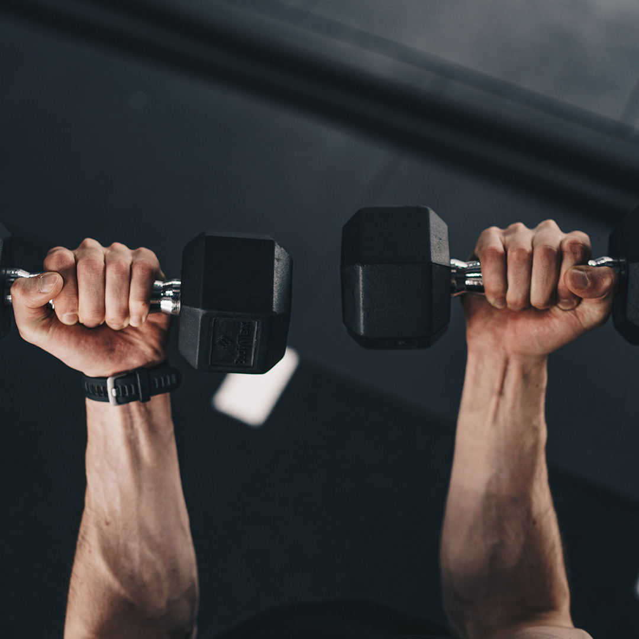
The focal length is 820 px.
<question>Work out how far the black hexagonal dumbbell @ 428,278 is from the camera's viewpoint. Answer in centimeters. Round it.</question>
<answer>around 63 cm</answer>
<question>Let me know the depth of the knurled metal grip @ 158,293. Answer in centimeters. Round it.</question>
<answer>around 64 cm</answer>
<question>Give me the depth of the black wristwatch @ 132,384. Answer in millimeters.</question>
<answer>around 684 mm</answer>
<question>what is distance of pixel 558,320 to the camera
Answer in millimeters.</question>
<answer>around 674 mm</answer>
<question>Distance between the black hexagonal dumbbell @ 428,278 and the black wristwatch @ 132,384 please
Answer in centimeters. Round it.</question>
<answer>around 26 cm</answer>
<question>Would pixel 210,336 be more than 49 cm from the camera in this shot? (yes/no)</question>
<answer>yes</answer>
